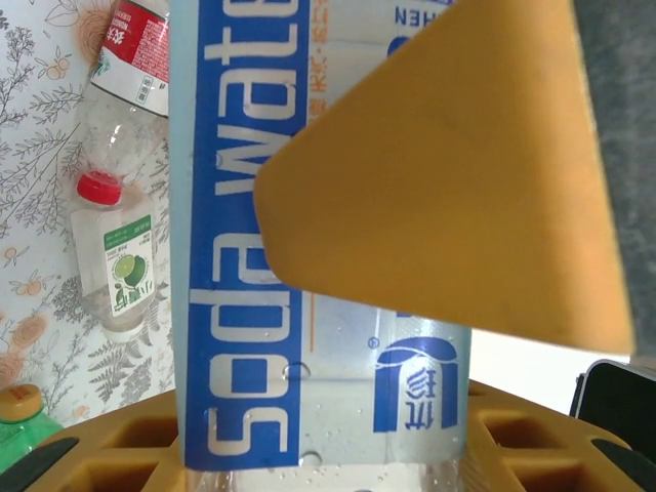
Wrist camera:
the point at 84,312 or the point at 85,70 nearer camera: The point at 85,70
the point at 45,258 or the point at 557,320 nearer camera: The point at 557,320
the point at 99,284 or the point at 462,202 nearer camera: The point at 462,202
estimated depth of the point at 101,144: 34.9 cm
point-to-point distance the point at 85,70–the point at 101,144: 6.1 cm
